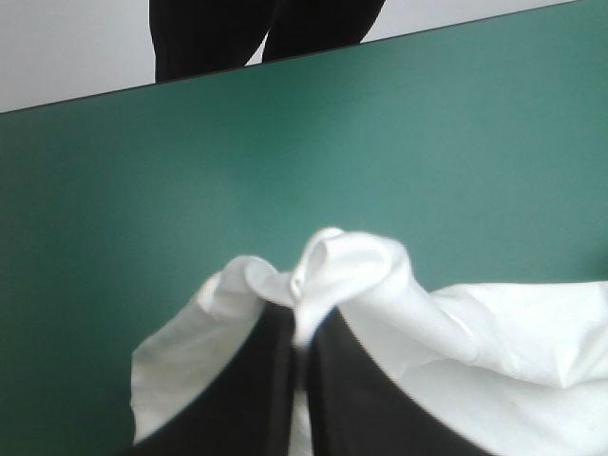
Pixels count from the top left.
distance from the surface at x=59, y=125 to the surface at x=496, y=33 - 39.1 centimeters.
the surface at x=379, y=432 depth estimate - 6.3 centimeters.
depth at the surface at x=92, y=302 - 30.3 centimeters.
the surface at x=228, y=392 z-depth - 7.4 centimeters.
